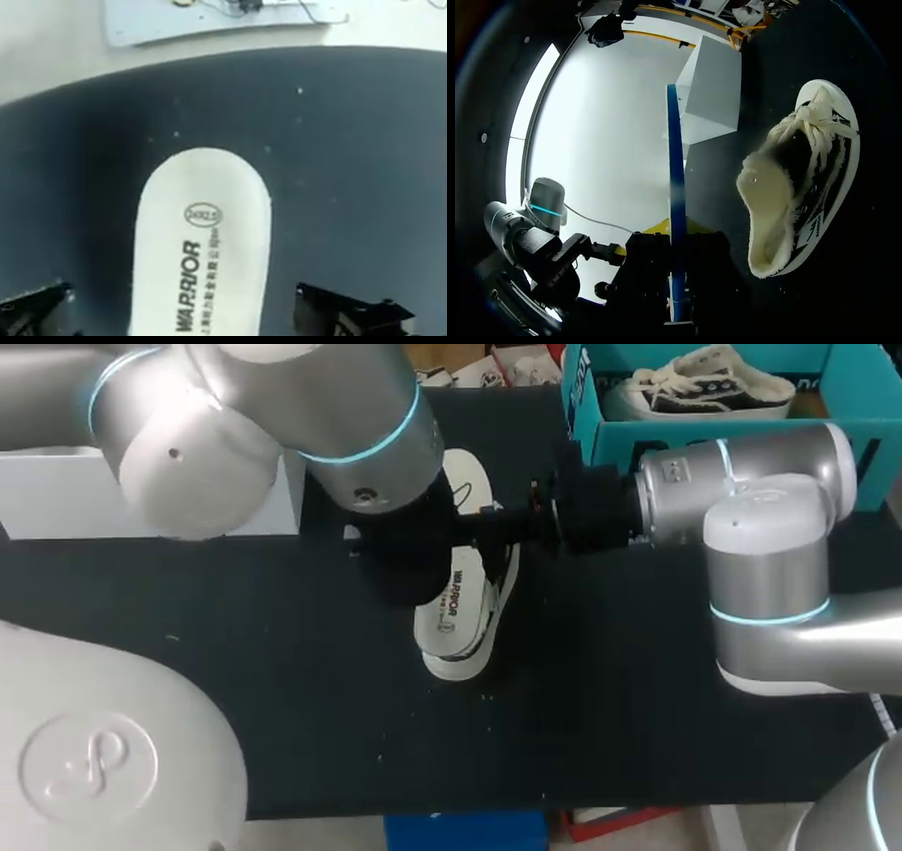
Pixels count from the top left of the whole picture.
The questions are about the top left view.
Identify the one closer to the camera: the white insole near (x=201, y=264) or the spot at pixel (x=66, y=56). The white insole near (x=201, y=264).
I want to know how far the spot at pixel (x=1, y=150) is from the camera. 31 centimeters.
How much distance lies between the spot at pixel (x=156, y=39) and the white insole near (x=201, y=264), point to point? 91 centimeters.
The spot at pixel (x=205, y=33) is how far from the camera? 94 centimeters.
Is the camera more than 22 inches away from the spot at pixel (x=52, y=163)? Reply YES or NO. NO.
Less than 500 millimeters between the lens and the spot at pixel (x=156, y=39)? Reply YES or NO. NO.
